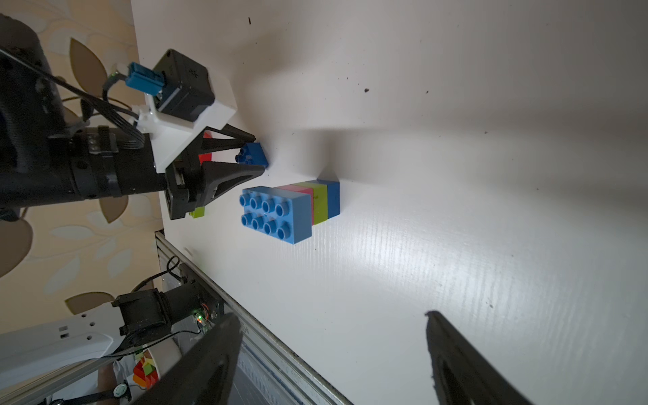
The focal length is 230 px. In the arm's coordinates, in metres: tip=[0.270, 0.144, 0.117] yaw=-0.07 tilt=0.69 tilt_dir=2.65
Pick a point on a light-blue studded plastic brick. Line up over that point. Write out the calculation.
Light-blue studded plastic brick: pixel (275, 208)
Spot straight below the gripper: (412, 244)
Gap right in the picture ~ -0.081 m
Gap up in the picture ~ 0.028 m
Picture right, in the arm's axes = (cos(yaw), sin(yaw)) = (cos(-0.07), sin(-0.07)) = (0.998, -0.070)
Picture up, in the arm's axes = (-sin(yaw), cos(yaw)) = (0.070, 0.998)
Move = gap right * picture right + gap up * picture up = -0.081 * (0.998, -0.070) + 0.028 * (0.070, 0.998) = (-0.079, 0.034) m
Target = tip + move = (0.270, 0.144) + (-0.079, 0.034) = (0.191, 0.178) m
Distance to move = sqrt((-0.079)**2 + 0.034**2) = 0.086 m
Lined up already (within 0.02 m)? 0.086 >= 0.02, so no
